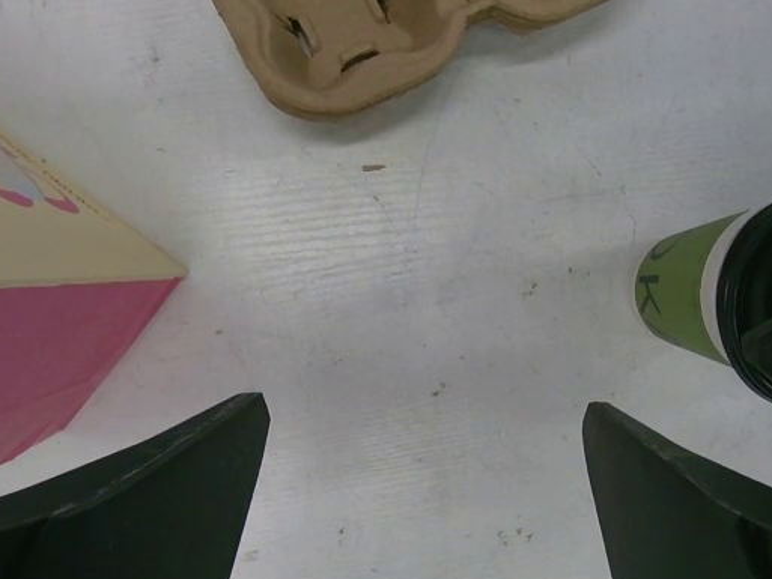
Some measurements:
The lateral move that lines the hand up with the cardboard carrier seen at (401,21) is 2.0 cm to the left.
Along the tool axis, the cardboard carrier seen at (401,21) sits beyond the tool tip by 23.6 cm.
